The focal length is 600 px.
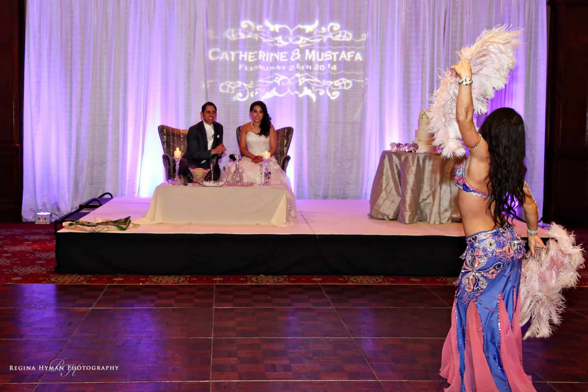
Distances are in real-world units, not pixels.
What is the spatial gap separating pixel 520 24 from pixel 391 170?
370 centimetres

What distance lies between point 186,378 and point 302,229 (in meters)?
2.51

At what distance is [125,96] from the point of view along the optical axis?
7.85 m

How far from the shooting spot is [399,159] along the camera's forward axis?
5.82 meters

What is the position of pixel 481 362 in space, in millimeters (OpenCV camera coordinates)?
(763, 676, 2447)

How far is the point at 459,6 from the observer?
815 centimetres

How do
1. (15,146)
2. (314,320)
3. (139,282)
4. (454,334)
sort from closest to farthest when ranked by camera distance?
(454,334), (314,320), (139,282), (15,146)

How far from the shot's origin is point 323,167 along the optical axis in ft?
26.9

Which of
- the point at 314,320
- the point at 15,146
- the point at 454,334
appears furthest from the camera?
the point at 15,146

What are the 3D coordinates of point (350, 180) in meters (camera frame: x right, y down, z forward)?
(0.77, -0.22, 8.23)

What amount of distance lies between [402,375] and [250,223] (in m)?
2.64

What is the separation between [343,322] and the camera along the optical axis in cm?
373

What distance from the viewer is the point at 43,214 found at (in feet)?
24.2

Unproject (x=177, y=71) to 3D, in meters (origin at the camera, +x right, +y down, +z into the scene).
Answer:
(-1.53, -1.64, 7.90)

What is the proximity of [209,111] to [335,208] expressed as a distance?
1772 mm

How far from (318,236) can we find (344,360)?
6.27ft

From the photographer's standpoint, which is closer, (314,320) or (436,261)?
(314,320)

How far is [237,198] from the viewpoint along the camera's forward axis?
17.4 feet

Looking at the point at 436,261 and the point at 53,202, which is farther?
the point at 53,202

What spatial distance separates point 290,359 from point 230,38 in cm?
569

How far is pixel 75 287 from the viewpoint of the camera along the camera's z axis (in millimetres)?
4406

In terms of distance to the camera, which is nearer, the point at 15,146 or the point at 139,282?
the point at 139,282

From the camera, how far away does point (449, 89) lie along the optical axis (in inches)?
104
